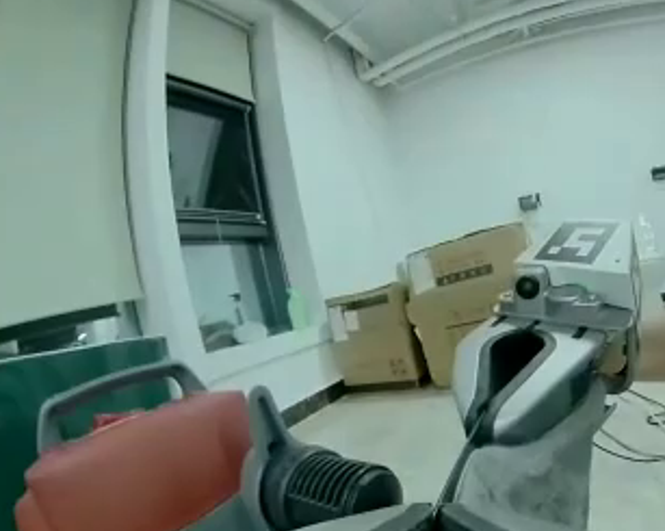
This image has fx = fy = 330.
Query: Is the spot at pixel <494, 109> nearer to the camera than the spot at pixel <527, 432>, or the other way round? Reply in plain English.
Result: The spot at pixel <527, 432> sits closer.
Query: I want to know how far the spot at pixel <382, 87> is from the camera. Reply in plain English.
Result: The spot at pixel <382, 87> sits about 3.23 meters away.
Query: Report the depth difference of the spot at pixel <386, 144> with respect to the spot at pixel <211, 105>. Reply in plain English.
Result: The spot at pixel <386, 144> is 1.04 meters farther back.
Query: Judge whether the spot at pixel <215, 222> lies more than 1 meter away from the camera. Return a boolean.
Result: True
Query: dist the spot at pixel <494, 109> to the spot at pixel <527, 432>? Reply in plain English.
Result: My estimate is 3.13 meters.
Query: does the camera sit more than 0.3 meters from the spot at pixel <139, 393>
Return a boolean.
Result: True
Query: How long would a straight line from the spot at pixel <139, 393> to the spot at pixel <215, 222> be? Reply in plain English.
Result: About 1.34 meters.
